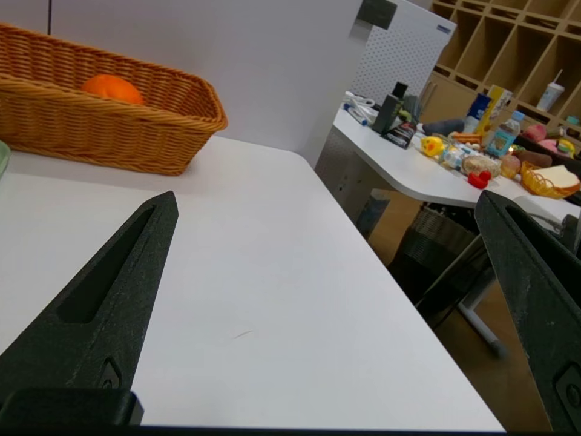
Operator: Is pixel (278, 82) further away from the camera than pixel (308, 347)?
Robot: yes
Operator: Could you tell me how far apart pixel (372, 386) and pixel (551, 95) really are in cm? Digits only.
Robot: 237.1
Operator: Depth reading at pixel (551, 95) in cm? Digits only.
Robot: 209.7
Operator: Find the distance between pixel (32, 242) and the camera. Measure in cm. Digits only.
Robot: 31.4
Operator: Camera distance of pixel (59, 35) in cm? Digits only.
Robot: 50.0
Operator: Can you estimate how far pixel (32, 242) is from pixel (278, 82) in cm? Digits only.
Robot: 42.9
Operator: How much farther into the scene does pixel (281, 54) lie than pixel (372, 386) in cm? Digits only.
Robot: 29.4
